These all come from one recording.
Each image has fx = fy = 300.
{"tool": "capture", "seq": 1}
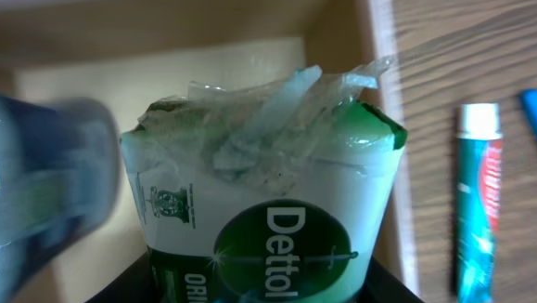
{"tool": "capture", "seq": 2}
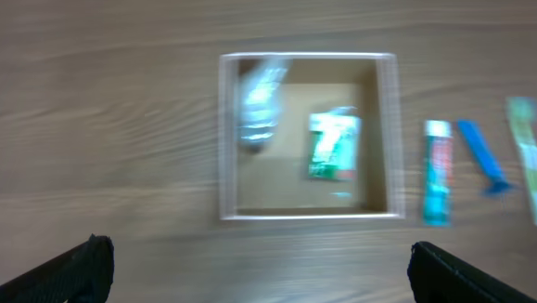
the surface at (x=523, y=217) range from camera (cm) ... 44
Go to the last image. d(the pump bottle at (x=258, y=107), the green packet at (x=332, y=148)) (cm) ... 15
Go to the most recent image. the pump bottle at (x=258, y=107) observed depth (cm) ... 30
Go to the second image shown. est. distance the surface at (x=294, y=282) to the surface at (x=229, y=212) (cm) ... 13
